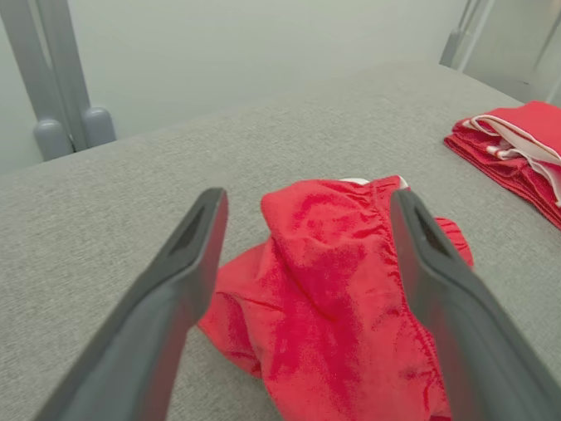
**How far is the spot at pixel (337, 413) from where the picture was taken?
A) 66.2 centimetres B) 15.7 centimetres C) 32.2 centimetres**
B) 15.7 centimetres

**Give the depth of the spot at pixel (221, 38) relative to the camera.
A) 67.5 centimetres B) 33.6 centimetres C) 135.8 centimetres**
A) 67.5 centimetres

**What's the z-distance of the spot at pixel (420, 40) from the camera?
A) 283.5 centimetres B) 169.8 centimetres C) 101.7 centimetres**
C) 101.7 centimetres

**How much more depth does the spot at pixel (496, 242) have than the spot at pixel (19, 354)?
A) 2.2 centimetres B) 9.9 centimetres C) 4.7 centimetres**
B) 9.9 centimetres

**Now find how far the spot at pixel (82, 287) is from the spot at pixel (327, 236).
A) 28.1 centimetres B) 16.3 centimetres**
B) 16.3 centimetres

